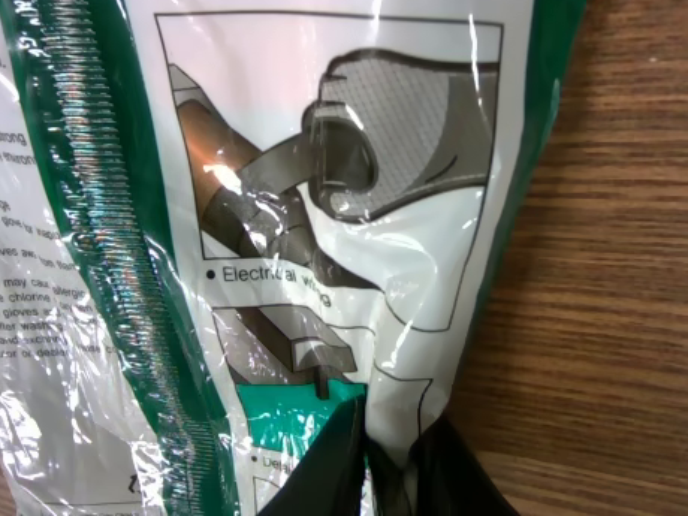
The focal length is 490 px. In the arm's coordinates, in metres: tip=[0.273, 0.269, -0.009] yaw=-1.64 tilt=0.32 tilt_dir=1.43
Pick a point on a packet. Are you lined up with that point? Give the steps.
Packet: at (226, 154)
Spot straight below the gripper: (389, 423)
Offset right in the picture ≈ -0.026 m
Offset up in the picture ≈ 0.052 m
Picture right, in the arm's axes = (cos(yaw), sin(yaw)) = (cos(-1.64), sin(-1.64)) = (-0.069, -0.998)
Picture up, in the arm's axes = (-sin(yaw), cos(yaw)) = (0.998, -0.069)
Move = offset right · picture right + offset up · picture up = -0.026 · (-0.069, -0.998) + 0.052 · (0.998, -0.069) = (0.054, 0.022) m
New position = tip + move = (0.273, 0.269) + (0.054, 0.022) = (0.327, 0.291) m
Distance to move = √(0.054² + 0.022²) = 0.058 m
Lined up (within 0.02 m)? 0.058 ≥ 0.02, so no
